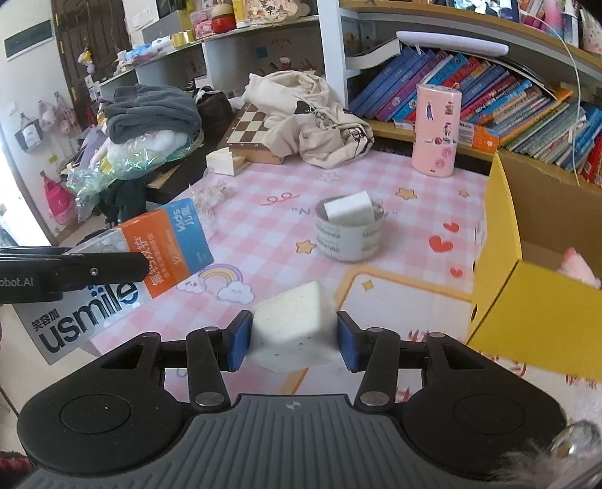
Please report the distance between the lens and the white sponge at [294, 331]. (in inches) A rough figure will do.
about 5 in
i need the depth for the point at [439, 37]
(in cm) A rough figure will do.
about 34 cm
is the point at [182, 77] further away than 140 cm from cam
nope
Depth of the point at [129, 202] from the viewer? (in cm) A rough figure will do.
about 52 cm
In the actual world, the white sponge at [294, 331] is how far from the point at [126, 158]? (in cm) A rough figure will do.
about 51 cm
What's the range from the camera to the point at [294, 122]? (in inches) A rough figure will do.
about 20 in
